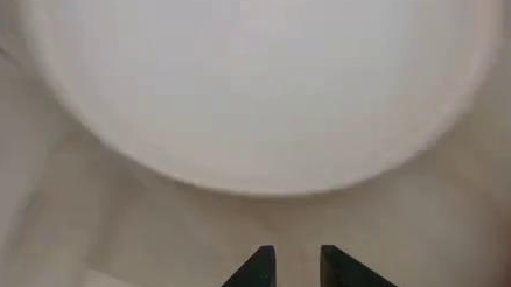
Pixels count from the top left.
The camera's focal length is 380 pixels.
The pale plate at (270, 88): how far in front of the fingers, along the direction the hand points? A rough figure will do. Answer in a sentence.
Looking down the gripper's axis, the fingertips are behind the pale plate at (270, 88) by 3 inches.

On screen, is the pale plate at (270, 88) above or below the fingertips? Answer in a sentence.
In the picture, the pale plate at (270, 88) is above the fingertips.

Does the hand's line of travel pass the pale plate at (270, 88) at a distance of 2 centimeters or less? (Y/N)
N.

